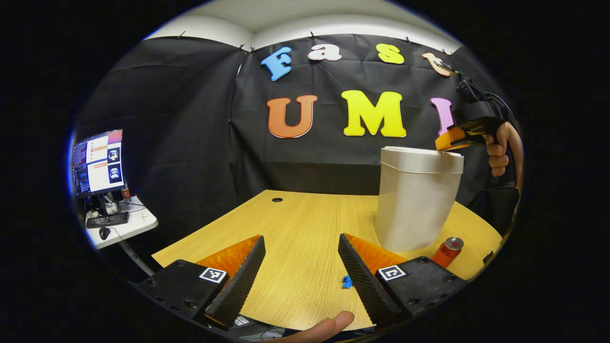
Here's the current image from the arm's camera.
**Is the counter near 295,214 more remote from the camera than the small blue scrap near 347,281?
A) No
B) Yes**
B)

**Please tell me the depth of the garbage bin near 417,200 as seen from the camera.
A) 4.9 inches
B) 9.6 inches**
B)

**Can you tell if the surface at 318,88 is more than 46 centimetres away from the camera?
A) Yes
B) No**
A)

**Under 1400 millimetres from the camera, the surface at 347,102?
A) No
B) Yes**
B)

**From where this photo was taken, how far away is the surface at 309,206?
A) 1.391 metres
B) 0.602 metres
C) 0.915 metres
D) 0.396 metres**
B)

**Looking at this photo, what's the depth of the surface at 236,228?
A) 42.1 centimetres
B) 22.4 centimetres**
A)

